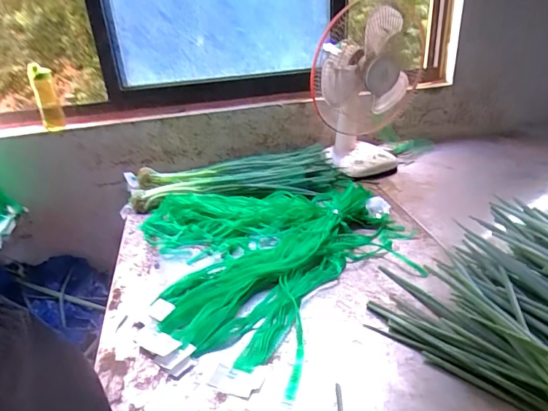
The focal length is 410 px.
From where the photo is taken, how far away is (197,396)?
0.674m

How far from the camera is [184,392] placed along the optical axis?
2.262ft

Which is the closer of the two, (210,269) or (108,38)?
(210,269)

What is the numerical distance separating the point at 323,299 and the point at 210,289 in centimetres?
24.4

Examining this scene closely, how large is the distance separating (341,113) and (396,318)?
75.0 centimetres

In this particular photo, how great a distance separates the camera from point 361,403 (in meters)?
0.637

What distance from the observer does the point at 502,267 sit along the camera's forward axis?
0.757 m

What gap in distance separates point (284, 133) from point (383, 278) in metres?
0.818

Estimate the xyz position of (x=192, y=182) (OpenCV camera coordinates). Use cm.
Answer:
(-25.6, -7.2, 129.9)

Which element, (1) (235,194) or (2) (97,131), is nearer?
(1) (235,194)

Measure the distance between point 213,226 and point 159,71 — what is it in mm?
683

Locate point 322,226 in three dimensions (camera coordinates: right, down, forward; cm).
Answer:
(12.0, 5.3, 102.6)

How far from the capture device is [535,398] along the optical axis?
0.593 metres

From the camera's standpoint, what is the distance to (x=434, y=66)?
5.178 ft

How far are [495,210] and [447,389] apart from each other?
0.432 m

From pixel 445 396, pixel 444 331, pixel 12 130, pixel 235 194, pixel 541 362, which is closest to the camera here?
pixel 541 362

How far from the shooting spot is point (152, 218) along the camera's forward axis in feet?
3.932

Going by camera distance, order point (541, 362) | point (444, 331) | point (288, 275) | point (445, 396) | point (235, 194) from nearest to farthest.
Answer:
point (541, 362)
point (445, 396)
point (444, 331)
point (288, 275)
point (235, 194)

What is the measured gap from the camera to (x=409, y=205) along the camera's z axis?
1144 mm

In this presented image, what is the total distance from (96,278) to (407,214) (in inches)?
43.51

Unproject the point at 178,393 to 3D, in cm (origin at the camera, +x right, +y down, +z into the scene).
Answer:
(-16.0, 31.4, 68.7)

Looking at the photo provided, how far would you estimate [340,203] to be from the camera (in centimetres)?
110.1

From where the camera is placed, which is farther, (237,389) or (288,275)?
(288,275)
